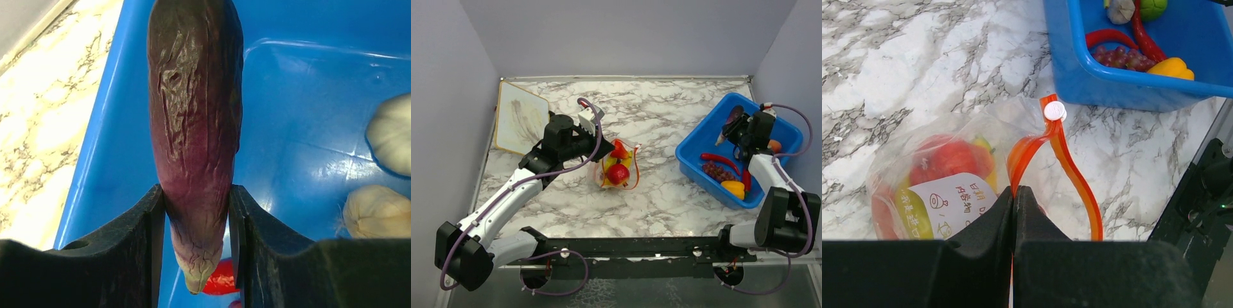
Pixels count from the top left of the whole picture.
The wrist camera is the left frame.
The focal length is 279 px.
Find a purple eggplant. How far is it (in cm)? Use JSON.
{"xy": [195, 115], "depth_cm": 10.7}
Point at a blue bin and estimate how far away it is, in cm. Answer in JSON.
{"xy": [105, 147], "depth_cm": 17.8}
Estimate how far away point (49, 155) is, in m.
0.386
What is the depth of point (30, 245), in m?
0.381
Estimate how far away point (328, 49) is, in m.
0.238
